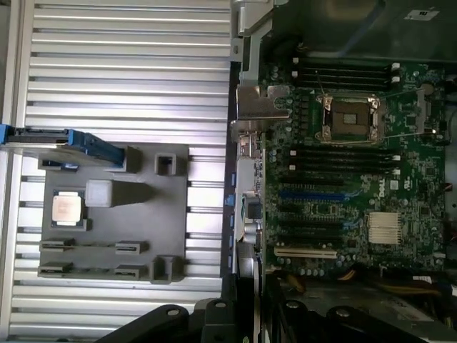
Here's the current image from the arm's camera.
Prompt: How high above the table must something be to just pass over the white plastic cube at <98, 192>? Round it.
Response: 0.15 metres

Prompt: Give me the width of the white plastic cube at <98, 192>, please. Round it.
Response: 0.03 metres

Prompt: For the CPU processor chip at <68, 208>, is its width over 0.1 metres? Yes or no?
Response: No

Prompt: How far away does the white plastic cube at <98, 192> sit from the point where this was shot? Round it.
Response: 0.29 metres

